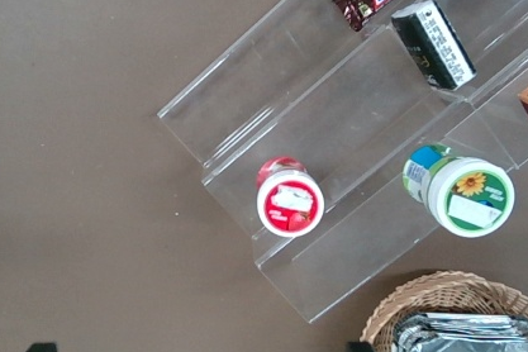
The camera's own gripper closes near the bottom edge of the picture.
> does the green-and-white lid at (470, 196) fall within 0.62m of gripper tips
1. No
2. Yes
2.
